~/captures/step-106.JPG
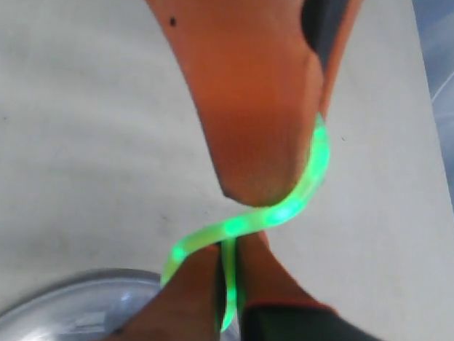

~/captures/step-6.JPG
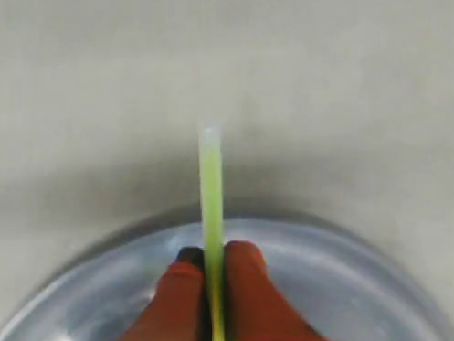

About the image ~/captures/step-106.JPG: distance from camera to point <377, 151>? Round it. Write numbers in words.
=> Fifty-two centimetres.
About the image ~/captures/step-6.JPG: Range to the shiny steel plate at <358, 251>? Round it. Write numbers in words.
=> Twenty-three centimetres.
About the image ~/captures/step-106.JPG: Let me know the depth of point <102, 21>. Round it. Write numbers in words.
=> Thirty-four centimetres.
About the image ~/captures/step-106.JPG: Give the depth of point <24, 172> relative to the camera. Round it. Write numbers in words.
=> Twenty-seven centimetres.
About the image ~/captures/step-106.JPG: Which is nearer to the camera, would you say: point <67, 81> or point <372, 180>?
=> Point <67, 81>.
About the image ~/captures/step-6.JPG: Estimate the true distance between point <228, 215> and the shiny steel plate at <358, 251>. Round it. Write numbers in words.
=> Seven centimetres.
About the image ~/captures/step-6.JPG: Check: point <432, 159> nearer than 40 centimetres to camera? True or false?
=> True.
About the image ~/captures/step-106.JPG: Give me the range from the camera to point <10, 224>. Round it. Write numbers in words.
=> Twenty-six centimetres.
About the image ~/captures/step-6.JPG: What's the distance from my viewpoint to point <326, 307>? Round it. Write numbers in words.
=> Twenty-two centimetres.
